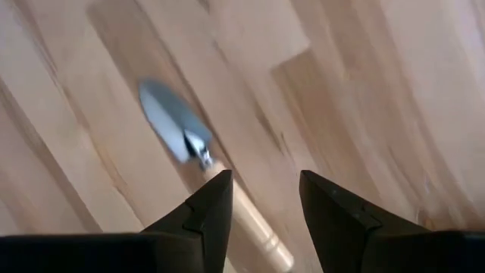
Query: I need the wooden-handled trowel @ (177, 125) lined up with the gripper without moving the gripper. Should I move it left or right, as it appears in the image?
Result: right
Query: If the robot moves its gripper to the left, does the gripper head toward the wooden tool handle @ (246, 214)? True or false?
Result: true
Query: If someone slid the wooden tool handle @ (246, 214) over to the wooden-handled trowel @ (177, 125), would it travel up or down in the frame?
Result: up
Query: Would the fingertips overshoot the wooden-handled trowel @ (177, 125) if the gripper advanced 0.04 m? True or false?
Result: false
